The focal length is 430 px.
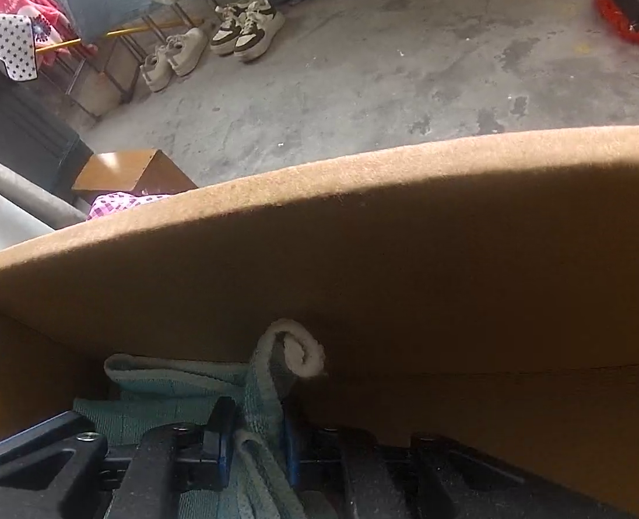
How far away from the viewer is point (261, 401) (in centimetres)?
11.9

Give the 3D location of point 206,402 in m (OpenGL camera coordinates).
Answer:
(-0.045, -0.057, -0.164)

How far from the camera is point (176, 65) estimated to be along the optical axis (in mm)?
1410

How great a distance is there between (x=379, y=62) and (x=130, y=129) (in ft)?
2.96

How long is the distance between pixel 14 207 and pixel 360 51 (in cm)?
100.0

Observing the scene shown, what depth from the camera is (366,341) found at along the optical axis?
151mm

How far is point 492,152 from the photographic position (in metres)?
0.08

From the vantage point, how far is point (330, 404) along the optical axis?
0.603ft

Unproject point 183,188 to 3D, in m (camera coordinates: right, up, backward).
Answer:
(-0.316, 0.172, -0.988)

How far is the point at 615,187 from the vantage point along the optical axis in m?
0.07

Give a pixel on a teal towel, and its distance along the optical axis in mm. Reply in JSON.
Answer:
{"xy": [175, 389], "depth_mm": 165}

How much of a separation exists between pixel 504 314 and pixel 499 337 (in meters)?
0.02

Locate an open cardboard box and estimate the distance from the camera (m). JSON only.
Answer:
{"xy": [379, 225], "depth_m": 0.098}

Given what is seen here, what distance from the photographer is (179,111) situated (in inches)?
52.12

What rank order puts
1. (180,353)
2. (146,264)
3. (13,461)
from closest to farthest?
(13,461) → (146,264) → (180,353)

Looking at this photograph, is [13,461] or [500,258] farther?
[500,258]

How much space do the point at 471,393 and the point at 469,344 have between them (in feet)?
0.11

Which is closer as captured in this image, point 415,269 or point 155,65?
point 415,269

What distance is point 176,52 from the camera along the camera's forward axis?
4.672ft
